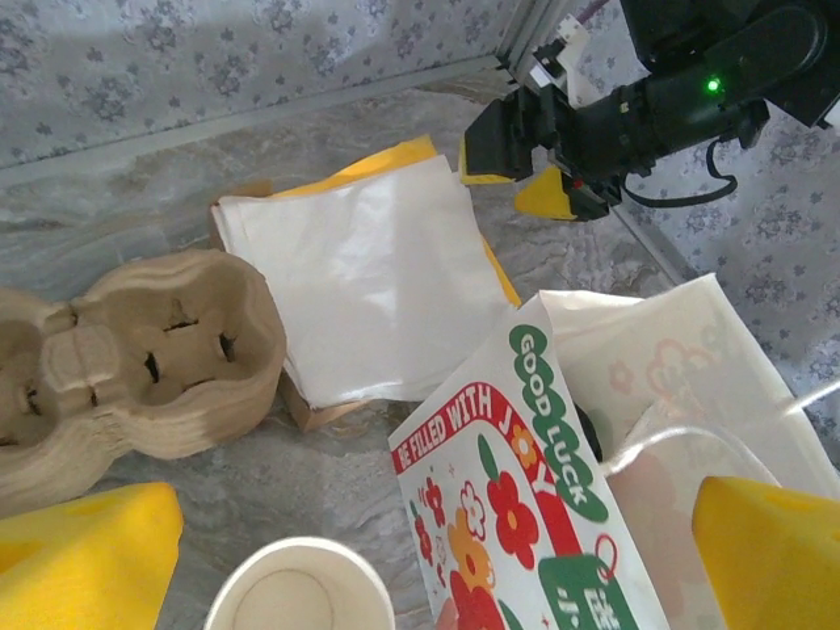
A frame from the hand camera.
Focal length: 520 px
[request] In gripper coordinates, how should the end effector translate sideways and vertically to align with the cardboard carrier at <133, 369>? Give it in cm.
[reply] 17.4 centimetres to the left, then 8.4 centimetres down
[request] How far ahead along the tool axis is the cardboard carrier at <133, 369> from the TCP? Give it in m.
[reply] About 0.184 metres
